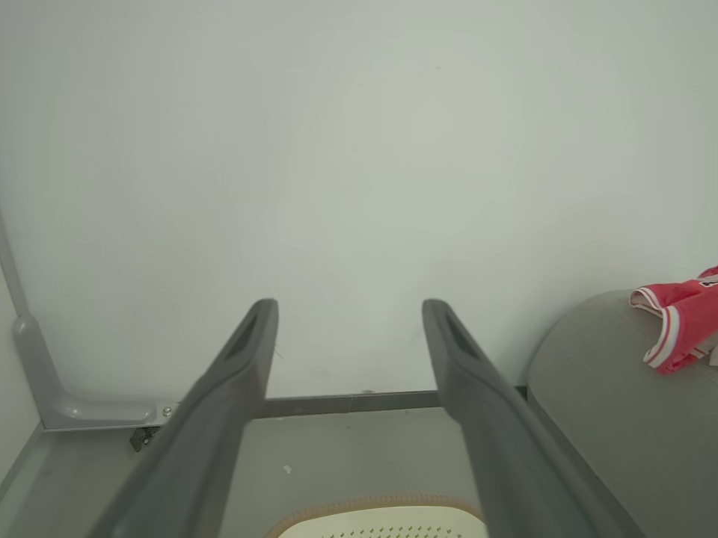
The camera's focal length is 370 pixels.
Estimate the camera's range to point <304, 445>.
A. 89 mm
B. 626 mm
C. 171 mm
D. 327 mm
B. 626 mm
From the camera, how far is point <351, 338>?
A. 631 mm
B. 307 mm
A. 631 mm
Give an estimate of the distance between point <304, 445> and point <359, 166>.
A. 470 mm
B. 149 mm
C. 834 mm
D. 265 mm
A. 470 mm
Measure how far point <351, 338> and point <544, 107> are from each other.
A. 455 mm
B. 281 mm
A. 455 mm
